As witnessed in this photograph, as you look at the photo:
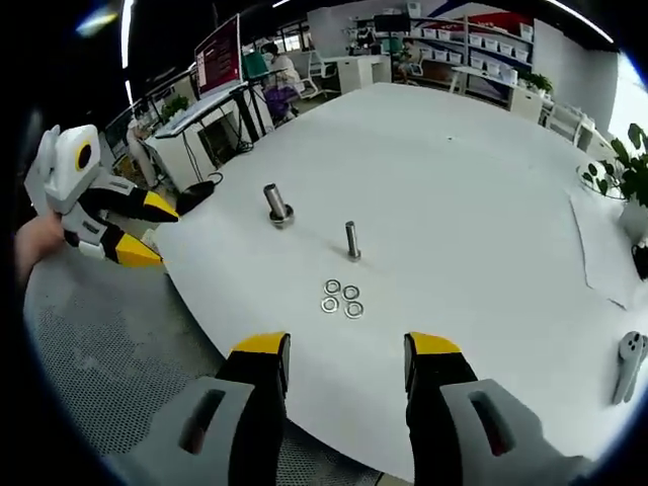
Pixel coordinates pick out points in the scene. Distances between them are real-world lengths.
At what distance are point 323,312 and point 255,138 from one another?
821mm

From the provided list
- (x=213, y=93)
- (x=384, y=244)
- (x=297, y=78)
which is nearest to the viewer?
(x=384, y=244)

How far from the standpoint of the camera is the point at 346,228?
215 millimetres

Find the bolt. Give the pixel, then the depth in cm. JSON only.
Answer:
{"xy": [276, 206], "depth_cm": 28.2}

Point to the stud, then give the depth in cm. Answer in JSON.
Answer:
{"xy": [352, 242], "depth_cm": 23.2}

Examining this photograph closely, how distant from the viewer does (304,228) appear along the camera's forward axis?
30.2cm

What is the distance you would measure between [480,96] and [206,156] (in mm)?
5345

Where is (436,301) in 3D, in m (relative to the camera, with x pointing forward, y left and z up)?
(0.209, -0.107, -0.065)

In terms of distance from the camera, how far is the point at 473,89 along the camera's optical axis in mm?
3200

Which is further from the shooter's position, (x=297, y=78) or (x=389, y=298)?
(x=297, y=78)

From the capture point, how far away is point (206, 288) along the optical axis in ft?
0.860

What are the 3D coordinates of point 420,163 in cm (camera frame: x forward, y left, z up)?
(36.4, -15.4, 14.7)

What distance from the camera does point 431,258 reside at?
0.794 ft

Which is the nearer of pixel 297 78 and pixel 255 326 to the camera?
pixel 255 326

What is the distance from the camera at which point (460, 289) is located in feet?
0.695

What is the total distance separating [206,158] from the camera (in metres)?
1.665

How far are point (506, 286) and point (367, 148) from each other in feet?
1.198

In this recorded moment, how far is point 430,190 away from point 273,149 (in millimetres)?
388

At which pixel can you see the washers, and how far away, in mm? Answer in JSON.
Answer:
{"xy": [351, 293], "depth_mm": 232}

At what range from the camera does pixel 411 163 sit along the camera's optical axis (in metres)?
0.366
